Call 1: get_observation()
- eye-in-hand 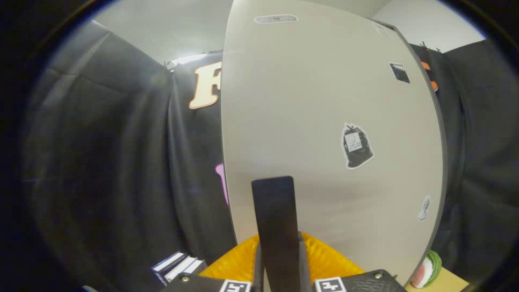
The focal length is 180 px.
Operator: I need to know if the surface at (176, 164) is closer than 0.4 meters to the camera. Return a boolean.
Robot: False
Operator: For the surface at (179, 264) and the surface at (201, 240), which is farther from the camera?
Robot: surface at (201, 240)
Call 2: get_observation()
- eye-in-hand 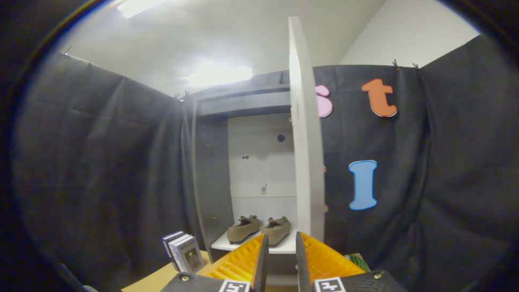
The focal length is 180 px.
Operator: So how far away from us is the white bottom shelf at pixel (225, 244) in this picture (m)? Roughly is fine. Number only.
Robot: 0.53
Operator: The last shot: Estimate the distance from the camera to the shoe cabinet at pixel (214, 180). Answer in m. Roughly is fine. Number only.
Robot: 0.67
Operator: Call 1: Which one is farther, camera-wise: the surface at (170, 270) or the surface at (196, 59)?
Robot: surface at (196, 59)
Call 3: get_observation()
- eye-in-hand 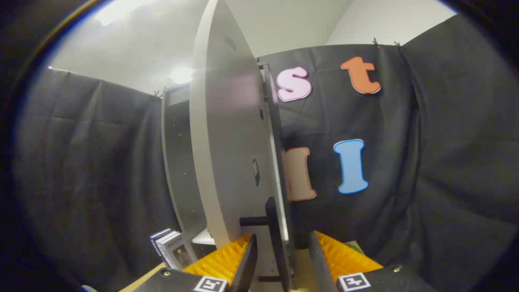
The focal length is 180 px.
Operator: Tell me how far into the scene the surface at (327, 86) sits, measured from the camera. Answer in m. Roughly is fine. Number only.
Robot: 0.80
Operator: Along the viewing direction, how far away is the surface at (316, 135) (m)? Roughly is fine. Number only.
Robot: 0.81
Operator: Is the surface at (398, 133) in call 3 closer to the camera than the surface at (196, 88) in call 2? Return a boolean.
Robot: True
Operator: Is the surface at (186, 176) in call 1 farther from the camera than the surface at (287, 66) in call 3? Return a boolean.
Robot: False
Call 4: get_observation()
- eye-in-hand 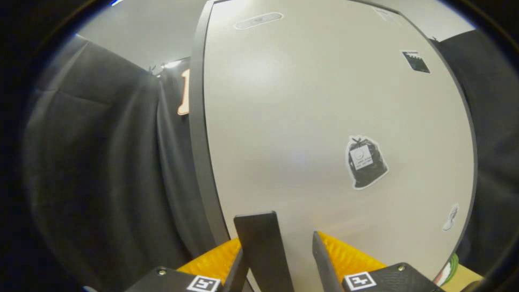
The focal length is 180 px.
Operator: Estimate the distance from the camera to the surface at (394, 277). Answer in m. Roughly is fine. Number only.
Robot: 0.04
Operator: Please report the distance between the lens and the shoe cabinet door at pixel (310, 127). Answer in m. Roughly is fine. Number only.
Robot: 0.14
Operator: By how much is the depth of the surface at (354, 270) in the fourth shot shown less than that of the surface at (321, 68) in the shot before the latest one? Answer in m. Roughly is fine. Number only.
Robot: 0.75
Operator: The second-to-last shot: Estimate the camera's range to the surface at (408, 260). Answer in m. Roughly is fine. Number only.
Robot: 0.51
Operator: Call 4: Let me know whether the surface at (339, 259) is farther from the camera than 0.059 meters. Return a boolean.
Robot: True
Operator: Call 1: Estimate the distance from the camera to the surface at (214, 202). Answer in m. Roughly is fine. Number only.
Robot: 0.73
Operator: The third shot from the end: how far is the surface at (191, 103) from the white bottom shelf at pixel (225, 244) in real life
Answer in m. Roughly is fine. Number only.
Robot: 1.10
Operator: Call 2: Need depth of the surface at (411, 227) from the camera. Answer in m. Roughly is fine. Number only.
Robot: 0.59
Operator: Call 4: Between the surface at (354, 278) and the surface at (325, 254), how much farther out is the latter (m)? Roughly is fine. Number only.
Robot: 0.04
